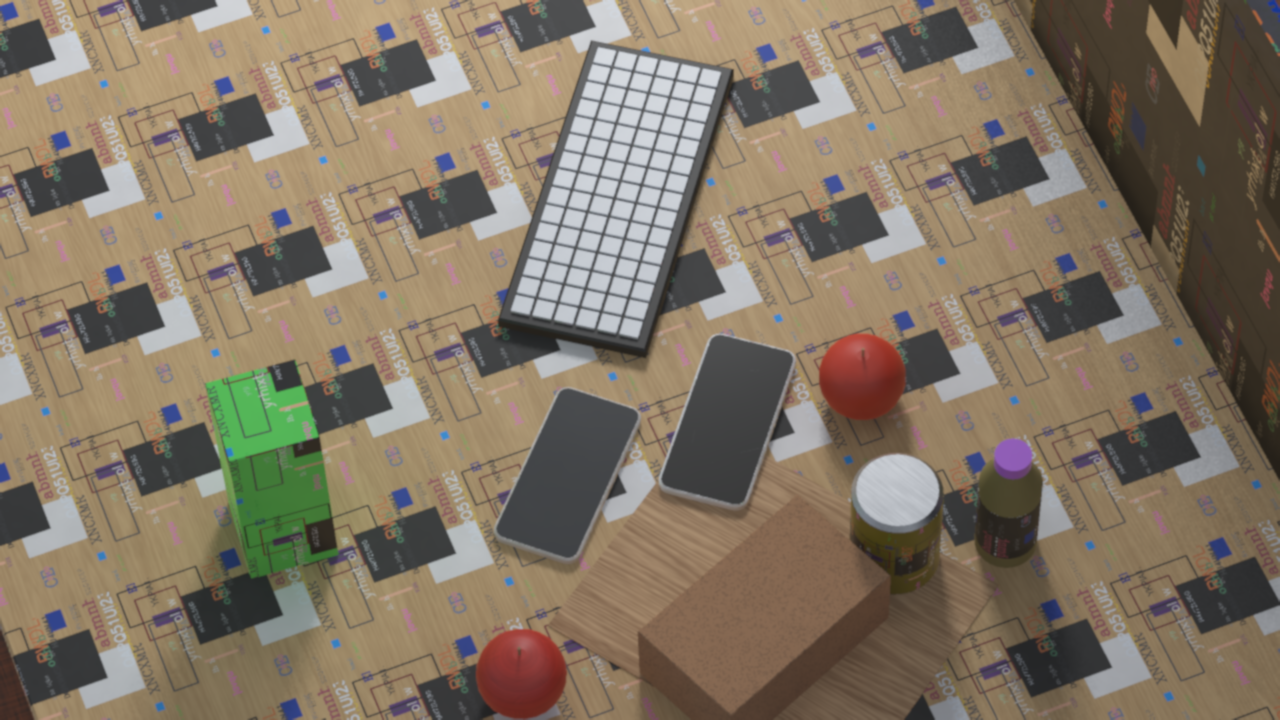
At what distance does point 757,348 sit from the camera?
385.1 centimetres

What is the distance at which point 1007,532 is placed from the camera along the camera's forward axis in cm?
369.5

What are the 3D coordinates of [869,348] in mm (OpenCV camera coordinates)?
(190, -10, 3782)

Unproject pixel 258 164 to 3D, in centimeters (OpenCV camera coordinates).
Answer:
(-33.1, -17.0, 397.4)

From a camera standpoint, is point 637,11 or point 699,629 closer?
point 699,629

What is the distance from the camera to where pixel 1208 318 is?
3.82m

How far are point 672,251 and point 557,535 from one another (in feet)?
0.95

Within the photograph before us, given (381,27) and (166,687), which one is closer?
(166,687)

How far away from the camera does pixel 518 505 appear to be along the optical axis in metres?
3.78

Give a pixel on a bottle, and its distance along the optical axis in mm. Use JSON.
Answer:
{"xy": [1008, 506], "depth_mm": 3662}

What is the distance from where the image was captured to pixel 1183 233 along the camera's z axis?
12.485 feet

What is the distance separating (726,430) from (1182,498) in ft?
1.25

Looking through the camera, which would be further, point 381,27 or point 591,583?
point 381,27

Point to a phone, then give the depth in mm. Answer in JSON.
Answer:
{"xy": [567, 475], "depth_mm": 3791}

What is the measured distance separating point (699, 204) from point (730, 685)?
1.680ft

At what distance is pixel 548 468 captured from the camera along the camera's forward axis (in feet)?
12.45

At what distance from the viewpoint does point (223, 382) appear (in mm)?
3634

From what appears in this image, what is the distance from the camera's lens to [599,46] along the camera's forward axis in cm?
401.5

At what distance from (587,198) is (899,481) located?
436mm
